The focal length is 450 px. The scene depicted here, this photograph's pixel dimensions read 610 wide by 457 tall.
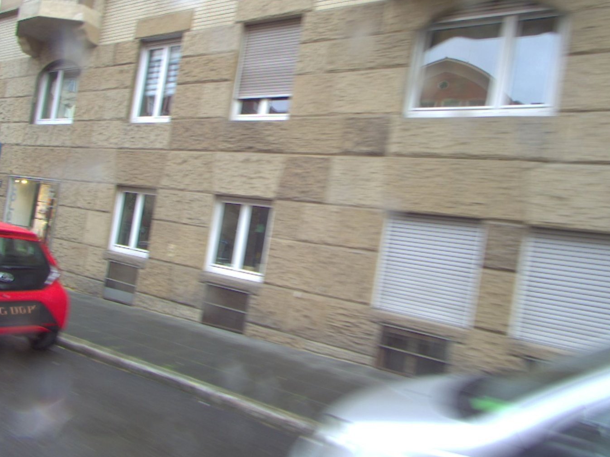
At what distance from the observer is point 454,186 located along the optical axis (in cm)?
614

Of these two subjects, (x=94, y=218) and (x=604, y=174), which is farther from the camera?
(x=94, y=218)

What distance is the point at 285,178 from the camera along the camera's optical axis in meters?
7.59

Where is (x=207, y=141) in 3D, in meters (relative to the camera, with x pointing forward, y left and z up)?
(8.61, 1.86, 1.58)

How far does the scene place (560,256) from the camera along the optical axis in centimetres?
548

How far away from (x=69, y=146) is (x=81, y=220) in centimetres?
193

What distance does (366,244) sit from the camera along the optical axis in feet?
21.8

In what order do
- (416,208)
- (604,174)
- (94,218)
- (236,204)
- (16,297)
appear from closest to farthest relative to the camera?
(16,297) → (604,174) → (416,208) → (236,204) → (94,218)

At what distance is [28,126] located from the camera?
12016mm

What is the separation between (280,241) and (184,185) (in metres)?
2.54

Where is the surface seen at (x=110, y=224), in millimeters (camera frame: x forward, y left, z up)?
(9871, 4293, 74)

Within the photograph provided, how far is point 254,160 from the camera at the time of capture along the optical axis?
7937 millimetres

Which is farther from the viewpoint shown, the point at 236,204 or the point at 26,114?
the point at 26,114

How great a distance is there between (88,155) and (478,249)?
880cm

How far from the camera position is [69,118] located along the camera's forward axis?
11.4 m

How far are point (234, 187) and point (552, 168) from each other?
5.01 metres

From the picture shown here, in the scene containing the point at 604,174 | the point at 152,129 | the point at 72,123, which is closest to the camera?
the point at 604,174

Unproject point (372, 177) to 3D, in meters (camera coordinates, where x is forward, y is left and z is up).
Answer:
(6.78, -1.02, 0.74)

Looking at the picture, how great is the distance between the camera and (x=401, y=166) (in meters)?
6.57

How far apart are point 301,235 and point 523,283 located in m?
3.31

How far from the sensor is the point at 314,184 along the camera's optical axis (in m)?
7.26

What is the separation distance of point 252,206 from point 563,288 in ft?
16.4

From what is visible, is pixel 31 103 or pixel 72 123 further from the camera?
pixel 31 103
